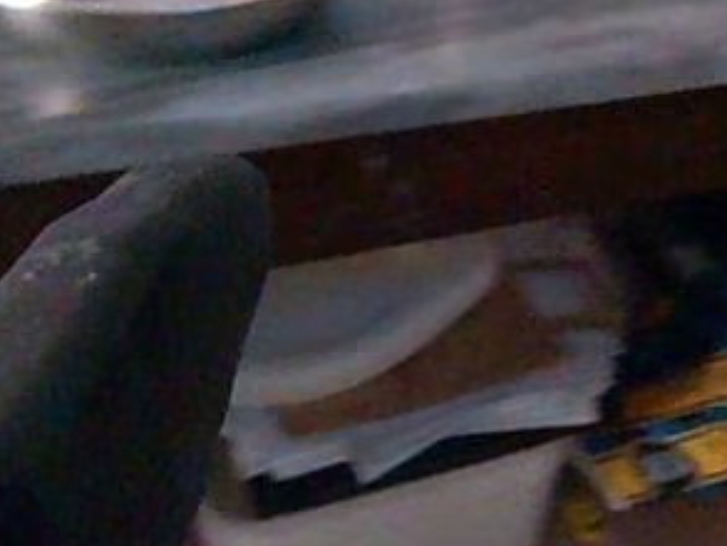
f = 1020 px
Calculate the distance from the spot at (179, 194) to the spot at (557, 408). (Unit: millimeters)
Answer:
Approximately 751 mm.
The spot at (557, 408) is further than the spot at (63, 395) by how much, in millimeters?
Answer:
Approximately 743 mm.
Which has the larger depth value, the spot at (705, 467) or the spot at (594, 112)?
Answer:
The spot at (705, 467).
